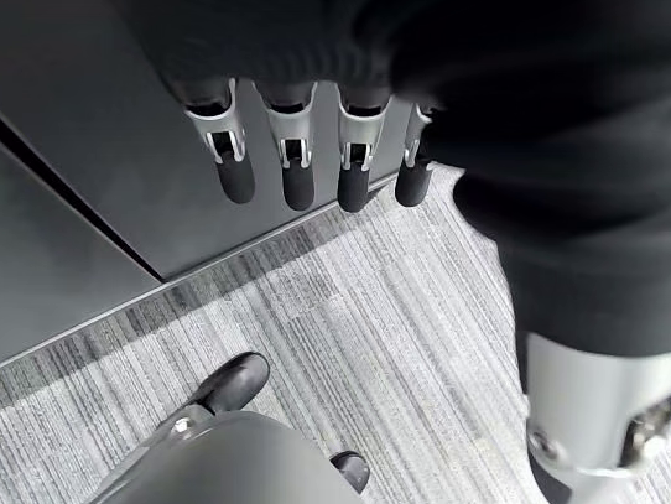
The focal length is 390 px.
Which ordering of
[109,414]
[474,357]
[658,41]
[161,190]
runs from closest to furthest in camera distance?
[658,41], [161,190], [109,414], [474,357]

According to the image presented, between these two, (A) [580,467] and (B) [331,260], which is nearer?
(A) [580,467]

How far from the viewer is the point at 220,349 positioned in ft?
2.044

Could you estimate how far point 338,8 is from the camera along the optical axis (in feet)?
0.207

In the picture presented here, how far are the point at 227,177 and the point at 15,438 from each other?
621 millimetres

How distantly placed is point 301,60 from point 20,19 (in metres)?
0.091

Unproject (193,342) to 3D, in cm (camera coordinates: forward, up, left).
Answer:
(61.8, -14.4, 22.6)

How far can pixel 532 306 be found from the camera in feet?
0.213

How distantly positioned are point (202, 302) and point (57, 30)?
1.817ft

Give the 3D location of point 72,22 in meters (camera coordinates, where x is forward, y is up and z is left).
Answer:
(0.120, 0.067, 0.078)

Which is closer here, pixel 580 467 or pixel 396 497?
pixel 580 467

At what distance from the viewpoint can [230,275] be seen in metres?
0.657

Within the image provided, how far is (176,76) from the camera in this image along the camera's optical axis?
108 mm

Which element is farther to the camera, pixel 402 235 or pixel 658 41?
pixel 402 235

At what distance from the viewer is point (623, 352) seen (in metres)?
0.058

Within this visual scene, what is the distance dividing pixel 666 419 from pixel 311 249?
64.8cm

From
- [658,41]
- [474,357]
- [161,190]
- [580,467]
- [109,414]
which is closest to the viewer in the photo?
[658,41]

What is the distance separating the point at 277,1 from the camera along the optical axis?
0.220 ft

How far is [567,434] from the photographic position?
0.234 ft

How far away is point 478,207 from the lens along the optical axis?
0.211 ft

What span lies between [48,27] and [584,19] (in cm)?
14.1

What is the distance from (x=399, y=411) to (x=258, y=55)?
658 mm

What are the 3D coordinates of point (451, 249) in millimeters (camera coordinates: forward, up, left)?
(772, 5, -231)
